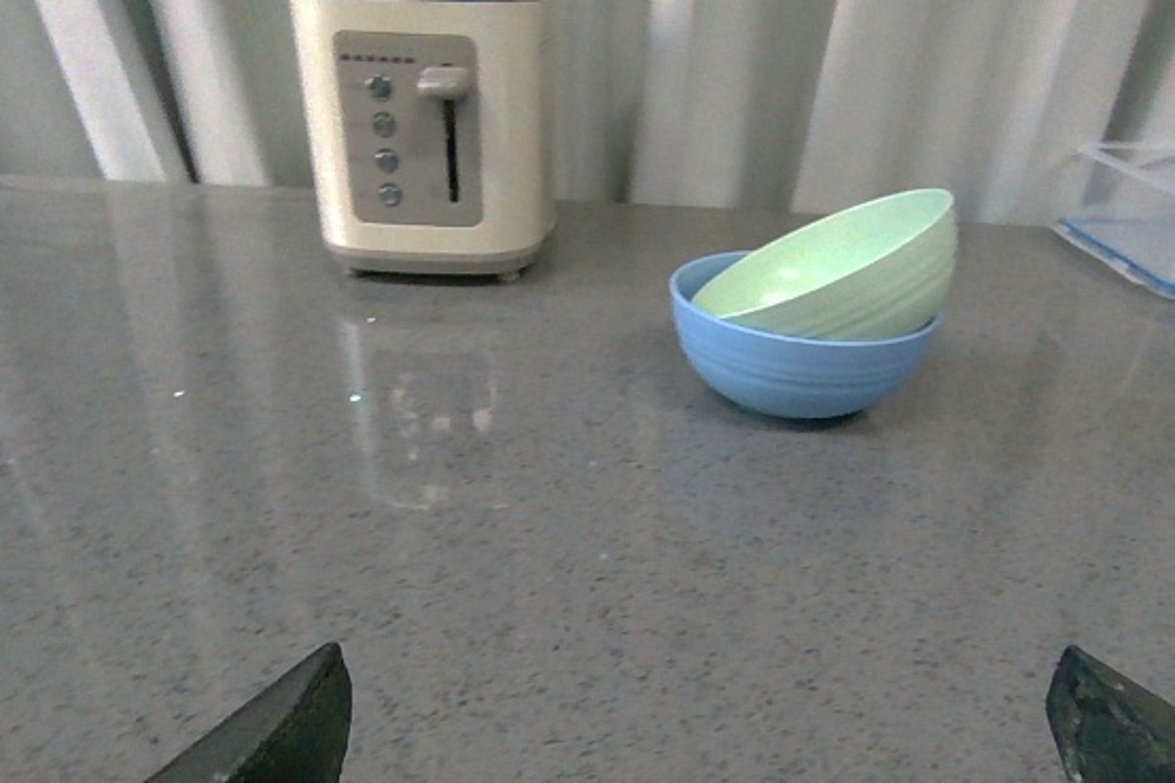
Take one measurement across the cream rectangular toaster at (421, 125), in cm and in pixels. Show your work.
Actual size ≈ 15.0 cm
Edges: (308, 125), (550, 125)
Size in the image = 550 - 308 = 242 px
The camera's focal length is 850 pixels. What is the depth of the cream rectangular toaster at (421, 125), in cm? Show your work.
Depth = focal length * actual size / size in the image = 850 * 15.0 / 242 = 52.7 cm
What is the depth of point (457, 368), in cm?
47.1
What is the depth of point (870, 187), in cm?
78.3
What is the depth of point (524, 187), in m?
0.551
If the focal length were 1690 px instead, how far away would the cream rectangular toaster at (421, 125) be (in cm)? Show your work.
Depth = focal length * actual size / size in the image = 1690 * 15.0 / 242 = 104.8 cm
